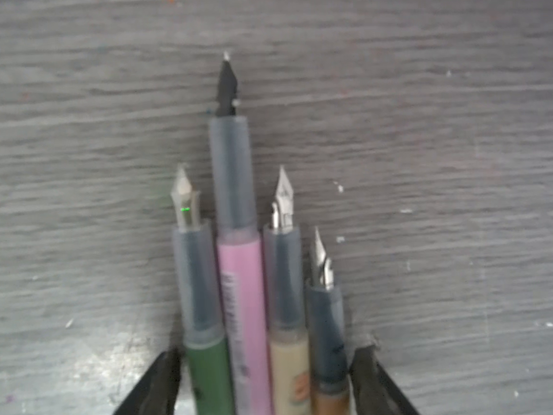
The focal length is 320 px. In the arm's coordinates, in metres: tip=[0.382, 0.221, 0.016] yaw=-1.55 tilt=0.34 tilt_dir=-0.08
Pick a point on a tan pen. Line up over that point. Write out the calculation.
Tan pen: at (324, 297)
Going straight down, the gripper lands at: (266, 367)
Offset right in the image ≈ 0.015 m
Offset up in the image ≈ 0.023 m
Image right, in the arm's axes = (cos(yaw), sin(yaw)) = (cos(-1.55), sin(-1.55)) = (0.021, -1.000)
Image up, in the arm's axes = (-sin(yaw), cos(yaw)) = (1.000, 0.021)
Move = offset right × image right + offset up × image up = 0.015 × (0.021, -1.000) + 0.023 × (1.000, 0.021) = (0.023, -0.015) m
New position = tip + move = (0.382, 0.221) + (0.023, -0.015) = (0.405, 0.206) m
Distance to move = √(0.023² + (-0.015)²) = 0.027 m
Already lined up (within 0.02 m)? 0.027 ≥ 0.02, so no
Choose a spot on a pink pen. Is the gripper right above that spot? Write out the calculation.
Pink pen: at (228, 129)
Going straight down, the gripper lands at: (266, 367)
Offset right in the image ≈ -0.009 m
Offset up in the image ≈ 0.064 m
Image right, in the arm's axes = (cos(yaw), sin(yaw)) = (cos(-1.55), sin(-1.55)) = (0.021, -1.000)
Image up, in the arm's axes = (-sin(yaw), cos(yaw)) = (1.000, 0.021)
Move = offset right × image right + offset up × image up = -0.009 × (0.021, -1.000) + 0.064 × (1.000, 0.021) = (0.064, 0.010) m
New position = tip + move = (0.382, 0.221) + (0.064, 0.010) = (0.446, 0.231) m
Distance to move = √(0.064² + 0.010²) = 0.065 m
Lined up (within 0.02 m)? 0.065 ≥ 0.02, so no
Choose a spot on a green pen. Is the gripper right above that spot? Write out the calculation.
Green pen: at (193, 249)
Going straight down, the gripper lands at: (266, 367)
Offset right in the image ≈ -0.018 m
Offset up in the image ≈ 0.036 m
Image right, in the arm's axes = (cos(yaw), sin(yaw)) = (cos(-1.55), sin(-1.55)) = (0.021, -1.000)
Image up, in the arm's axes = (-sin(yaw), cos(yaw)) = (1.000, 0.021)
Move = offset right × image right + offset up × image up = -0.018 × (0.021, -1.000) + 0.036 × (1.000, 0.021) = (0.036, 0.019) m
New position = tip + move = (0.382, 0.221) + (0.036, 0.019) = (0.418, 0.240) m
Distance to move = √(0.036² + 0.019²) = 0.041 m
Lined up (within 0.02 m)? 0.041 ≥ 0.02, so no
